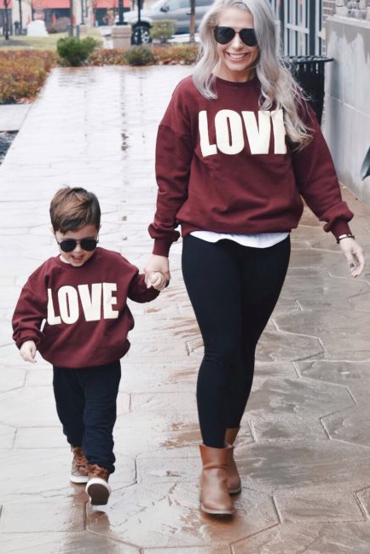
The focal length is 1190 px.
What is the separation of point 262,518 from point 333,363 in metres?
1.88

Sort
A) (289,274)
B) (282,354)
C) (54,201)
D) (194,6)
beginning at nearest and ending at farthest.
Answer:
(54,201) → (282,354) → (289,274) → (194,6)

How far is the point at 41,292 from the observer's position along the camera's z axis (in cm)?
421

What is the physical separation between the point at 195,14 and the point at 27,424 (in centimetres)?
3749

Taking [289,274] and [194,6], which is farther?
[194,6]

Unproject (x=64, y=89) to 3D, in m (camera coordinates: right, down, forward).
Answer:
(-2.19, -3.41, 21.64)

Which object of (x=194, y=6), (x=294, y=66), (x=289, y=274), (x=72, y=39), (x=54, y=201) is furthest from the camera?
(x=194, y=6)

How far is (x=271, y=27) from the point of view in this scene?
4.09 meters

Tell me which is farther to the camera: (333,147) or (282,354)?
(333,147)

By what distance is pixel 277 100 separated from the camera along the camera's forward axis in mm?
4081

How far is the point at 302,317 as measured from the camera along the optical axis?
22.7 feet

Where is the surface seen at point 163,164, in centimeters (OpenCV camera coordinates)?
(-8, -40, 423)

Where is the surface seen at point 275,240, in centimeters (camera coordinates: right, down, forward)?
(32, -13, 417)

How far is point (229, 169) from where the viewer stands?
4.09 m

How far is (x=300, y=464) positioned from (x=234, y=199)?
4.16 ft

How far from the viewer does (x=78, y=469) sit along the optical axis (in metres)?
4.57

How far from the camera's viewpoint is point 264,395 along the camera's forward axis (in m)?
5.59

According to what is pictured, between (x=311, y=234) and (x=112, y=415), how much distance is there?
5242mm

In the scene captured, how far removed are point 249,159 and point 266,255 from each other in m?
0.34

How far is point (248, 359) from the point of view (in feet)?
14.5

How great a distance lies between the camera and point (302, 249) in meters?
8.80

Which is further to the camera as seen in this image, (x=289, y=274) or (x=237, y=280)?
(x=289, y=274)

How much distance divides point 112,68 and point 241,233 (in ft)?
75.6
